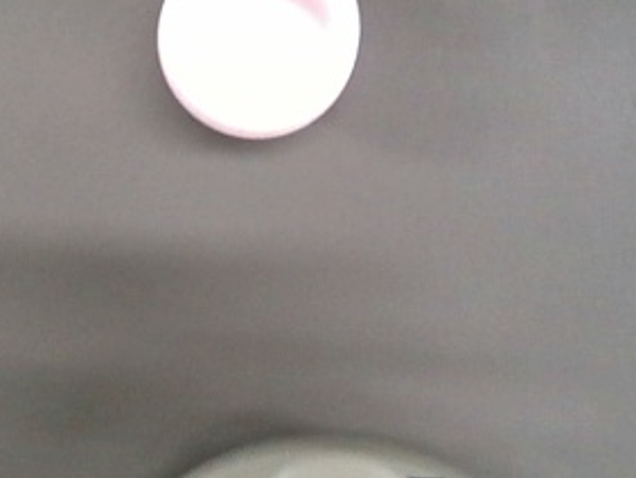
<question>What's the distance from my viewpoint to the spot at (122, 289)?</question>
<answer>44.0cm</answer>
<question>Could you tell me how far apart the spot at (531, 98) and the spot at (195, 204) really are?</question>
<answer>16.6cm</answer>
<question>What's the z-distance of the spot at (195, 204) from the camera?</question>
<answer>43.1cm</answer>
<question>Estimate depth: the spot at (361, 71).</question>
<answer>41.7cm</answer>
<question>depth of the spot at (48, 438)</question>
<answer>45.7cm</answer>
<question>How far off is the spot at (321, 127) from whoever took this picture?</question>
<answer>42.3cm</answer>
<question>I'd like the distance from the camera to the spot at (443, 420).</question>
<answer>44.7cm</answer>
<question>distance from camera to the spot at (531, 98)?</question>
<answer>41.8cm</answer>
